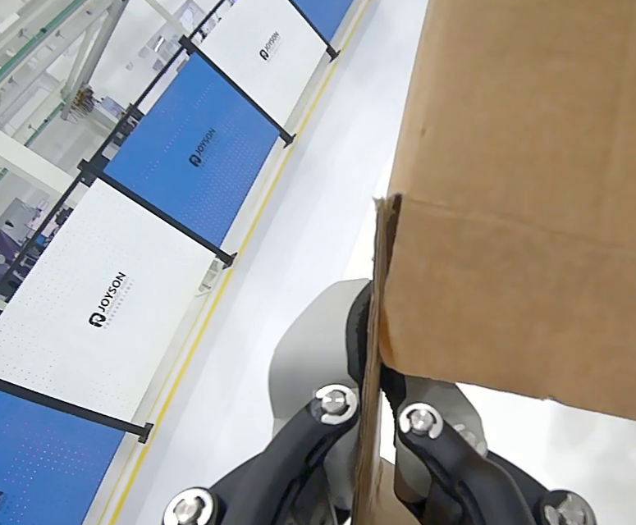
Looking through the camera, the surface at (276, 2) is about 152.1 in away.
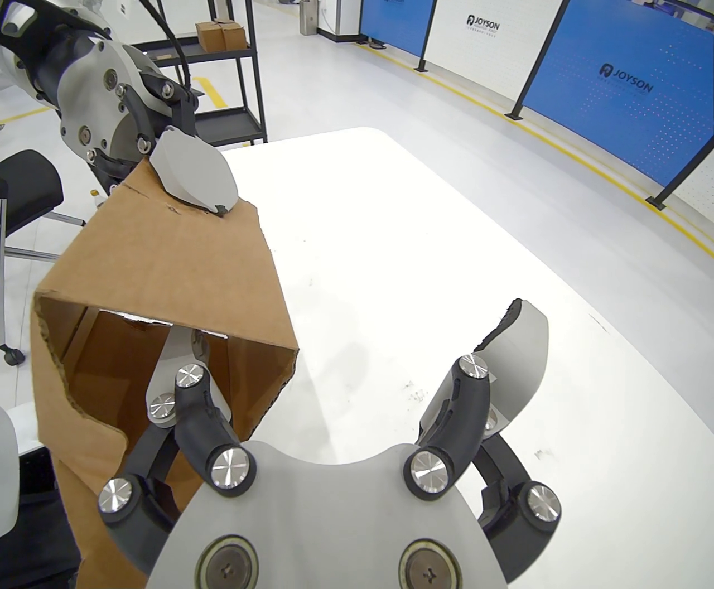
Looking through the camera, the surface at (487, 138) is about 78.0 in away.
